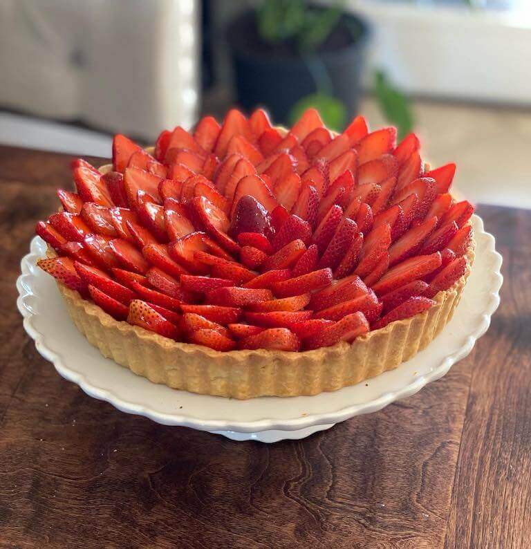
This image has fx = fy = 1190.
Estimate the real-world distance between the white cake stand near (255, 409) and the glazed strawberry near (339, 332).
Options: 4.4 inches | 11.8 inches | 7.2 inches | 2.7 inches
2.7 inches
Estimate the real-world distance between the tart near (261, 254) and the tart crust near (262, 363).
Options: 1.4 inches | 2.9 inches | 0.7 inches | 5.9 inches
2.9 inches
Estimate the real-world distance between the strawberry slice near (407, 272) and point (319, 447).
Options: 5.1 inches | 2.6 inches
5.1 inches
Estimate the real-world distance between point (314, 312) and point (106, 234).
Options: 11.6 inches | 4.0 inches | 5.7 inches | 8.2 inches
5.7 inches
In this picture, how far from the camera is the glazed strawberry near (339, 332)?
Options: 58.2 inches | 27.5 inches
27.5 inches
What's the depth of the strawberry slice near (407, 272) in this frame?
Options: 28.4 inches | 15.6 inches
28.4 inches
Need depth of the white cake stand from the camera.
Options: 12.4 inches | 27.8 inches | 18.6 inches
27.8 inches
Along the viewing direction, how far away is the tart crust?
Options: 19.2 inches | 27.5 inches
27.5 inches
